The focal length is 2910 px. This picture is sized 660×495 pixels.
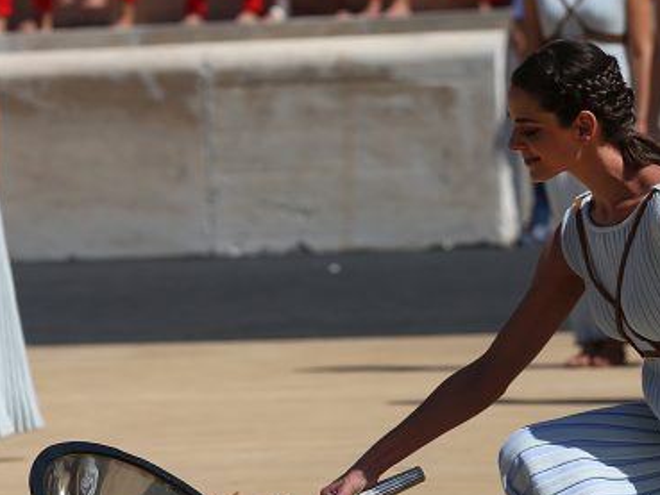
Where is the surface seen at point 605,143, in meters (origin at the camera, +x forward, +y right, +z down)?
(5.67, 0.53, -0.20)

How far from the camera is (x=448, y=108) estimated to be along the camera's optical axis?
18927 mm

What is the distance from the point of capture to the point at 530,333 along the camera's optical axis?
585 cm

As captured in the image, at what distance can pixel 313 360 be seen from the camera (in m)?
13.4

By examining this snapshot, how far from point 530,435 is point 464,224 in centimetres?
1325

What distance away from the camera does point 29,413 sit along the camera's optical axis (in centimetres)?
1029

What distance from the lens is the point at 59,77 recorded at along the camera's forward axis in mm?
19515

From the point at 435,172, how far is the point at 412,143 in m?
0.24

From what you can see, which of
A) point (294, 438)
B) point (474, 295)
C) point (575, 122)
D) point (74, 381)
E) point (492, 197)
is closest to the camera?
point (575, 122)

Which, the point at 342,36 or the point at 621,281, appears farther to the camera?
the point at 342,36

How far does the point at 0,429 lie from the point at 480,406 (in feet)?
15.2

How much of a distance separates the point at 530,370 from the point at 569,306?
6640 mm

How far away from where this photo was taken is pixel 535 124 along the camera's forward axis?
18.5 feet

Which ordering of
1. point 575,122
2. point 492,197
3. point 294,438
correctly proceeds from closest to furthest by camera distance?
point 575,122 < point 294,438 < point 492,197

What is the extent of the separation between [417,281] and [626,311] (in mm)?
11164

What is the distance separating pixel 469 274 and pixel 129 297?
2.01 metres

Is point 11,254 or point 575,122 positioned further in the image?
point 11,254

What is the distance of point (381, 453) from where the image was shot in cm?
569

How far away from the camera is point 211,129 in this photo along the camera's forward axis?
63.4ft

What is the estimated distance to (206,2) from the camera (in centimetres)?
2137

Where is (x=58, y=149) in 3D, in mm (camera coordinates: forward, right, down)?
(19607, -1838, -665)

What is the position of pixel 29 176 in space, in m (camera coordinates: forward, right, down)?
(19.63, -2.03, -0.48)

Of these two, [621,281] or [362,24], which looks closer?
[621,281]
